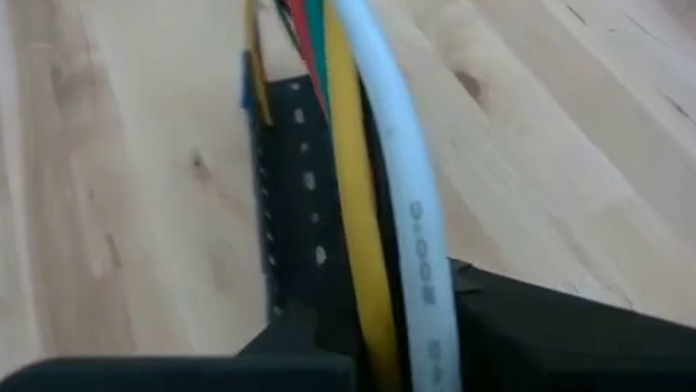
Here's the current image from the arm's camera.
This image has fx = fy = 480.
Query: Compute the norm of the vector from pixel (692, 149) to pixel (402, 313). Answer in centimetres.
Result: 29.3 cm.
Query: Can you tell me whether pixel (611, 383) or pixel (402, 313) is closer to the camera?
Result: Pixel (611, 383).
Query: Out of pixel (370, 303) and pixel (34, 29), which is closer in?
Result: Pixel (370, 303).
Query: What's the z-distance of pixel (88, 103) from the camera (centimetres)?
Result: 33.8 cm.
Query: I'd like the distance from the camera to pixel (516, 29). Answer in centimetres.
Result: 33.6 cm.
Query: how far pixel (516, 29) from pixel (34, 29)
Answer in centimetres.
Result: 38.5 cm.
